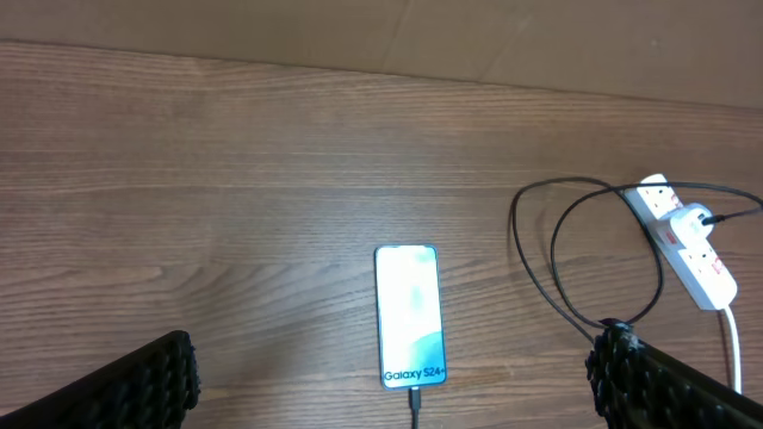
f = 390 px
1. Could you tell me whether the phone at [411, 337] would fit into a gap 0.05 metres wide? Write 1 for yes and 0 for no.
0
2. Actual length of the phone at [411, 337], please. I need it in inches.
6.2 inches.
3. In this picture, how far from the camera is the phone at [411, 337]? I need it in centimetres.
44.1 centimetres.
